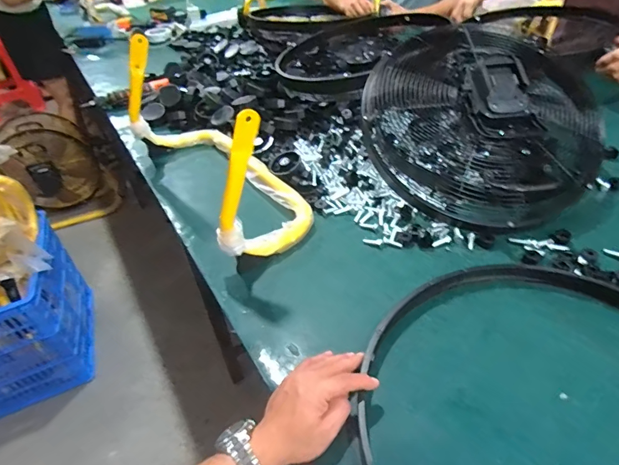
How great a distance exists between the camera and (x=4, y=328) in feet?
4.05

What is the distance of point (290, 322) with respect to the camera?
0.58m

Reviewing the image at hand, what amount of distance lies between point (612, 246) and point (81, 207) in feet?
8.78

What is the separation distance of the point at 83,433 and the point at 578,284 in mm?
1487

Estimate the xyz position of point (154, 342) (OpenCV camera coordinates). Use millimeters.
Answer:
(-613, 436, 1610)

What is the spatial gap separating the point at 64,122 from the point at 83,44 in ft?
2.15

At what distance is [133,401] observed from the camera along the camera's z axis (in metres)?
1.38

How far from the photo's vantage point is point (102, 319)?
5.574ft

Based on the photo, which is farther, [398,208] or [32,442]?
[32,442]

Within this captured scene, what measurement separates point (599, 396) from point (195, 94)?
1.11m

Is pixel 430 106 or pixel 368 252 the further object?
pixel 430 106

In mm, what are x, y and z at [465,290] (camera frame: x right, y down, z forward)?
(236, 87, 604)

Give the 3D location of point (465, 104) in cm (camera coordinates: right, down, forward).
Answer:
(27.7, -22.6, 70.9)

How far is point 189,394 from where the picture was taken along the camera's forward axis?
1.41 meters

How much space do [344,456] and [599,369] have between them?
0.33m

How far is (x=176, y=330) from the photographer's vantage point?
159.9 centimetres

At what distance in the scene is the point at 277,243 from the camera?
2.269 feet

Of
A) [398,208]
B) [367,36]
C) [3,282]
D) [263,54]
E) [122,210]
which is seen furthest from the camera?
[122,210]

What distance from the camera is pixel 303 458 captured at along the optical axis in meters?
0.43

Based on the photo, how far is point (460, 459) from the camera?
16.96 inches

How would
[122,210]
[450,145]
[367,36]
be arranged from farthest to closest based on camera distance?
[122,210]
[367,36]
[450,145]

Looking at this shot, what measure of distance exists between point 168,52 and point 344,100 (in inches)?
46.42

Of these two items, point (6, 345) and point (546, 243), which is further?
point (6, 345)
